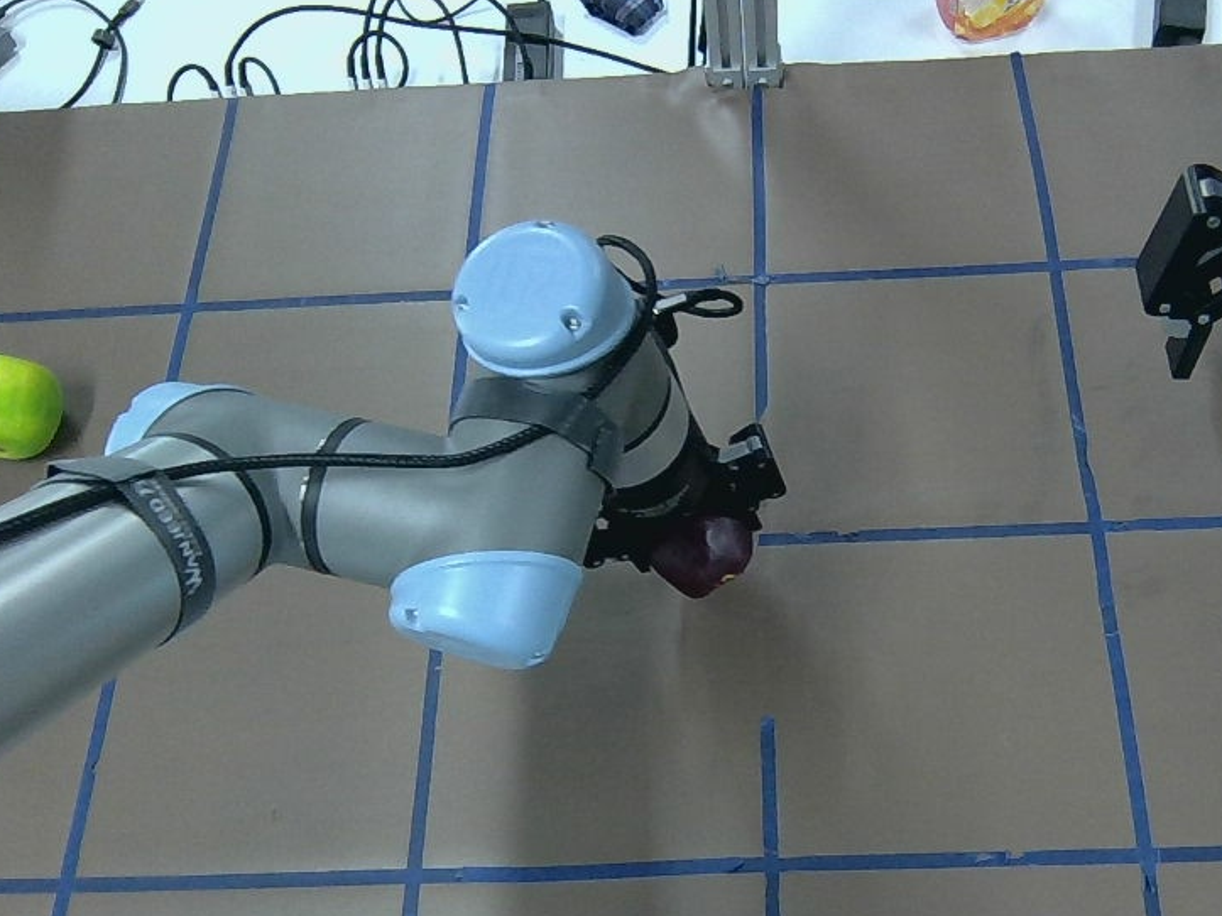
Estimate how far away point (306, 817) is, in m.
0.82
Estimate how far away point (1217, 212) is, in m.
0.45
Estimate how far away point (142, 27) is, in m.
1.26
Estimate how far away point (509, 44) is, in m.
1.17
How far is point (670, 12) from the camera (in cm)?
122.0
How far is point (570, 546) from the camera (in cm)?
52.6
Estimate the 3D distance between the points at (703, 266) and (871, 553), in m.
0.30
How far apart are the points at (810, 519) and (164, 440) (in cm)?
49.0
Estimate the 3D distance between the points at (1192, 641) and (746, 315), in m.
0.42
